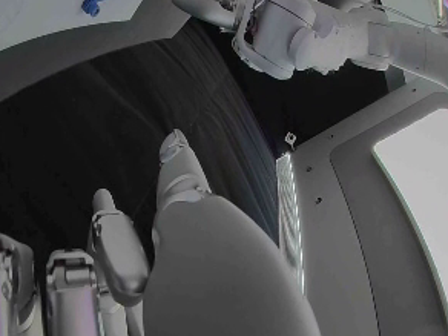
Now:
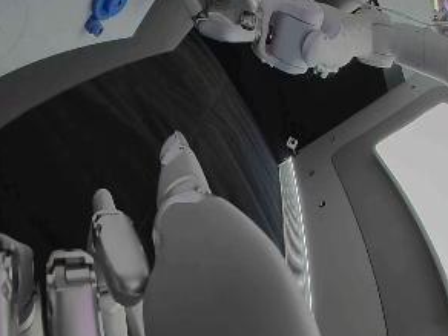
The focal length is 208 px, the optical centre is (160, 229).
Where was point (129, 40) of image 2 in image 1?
[127, 23]
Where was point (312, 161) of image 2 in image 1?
[309, 158]
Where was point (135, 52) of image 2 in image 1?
[133, 37]
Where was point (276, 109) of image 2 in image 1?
[276, 104]
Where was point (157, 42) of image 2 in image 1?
[155, 27]
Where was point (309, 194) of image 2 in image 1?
[305, 190]
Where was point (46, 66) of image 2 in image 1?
[43, 44]
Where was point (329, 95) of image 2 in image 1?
[328, 93]
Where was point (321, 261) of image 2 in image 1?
[316, 258]
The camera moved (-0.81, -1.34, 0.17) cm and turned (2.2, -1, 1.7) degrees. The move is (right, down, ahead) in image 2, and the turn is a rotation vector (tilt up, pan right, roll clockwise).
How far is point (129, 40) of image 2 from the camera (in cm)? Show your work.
In image 1: (127, 23)
Lens distortion: too large to triangulate
Depth ~ 37.4 cm
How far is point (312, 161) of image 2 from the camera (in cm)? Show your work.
In image 1: (309, 158)
Lens distortion: too large to triangulate
Depth ~ 246.3 cm
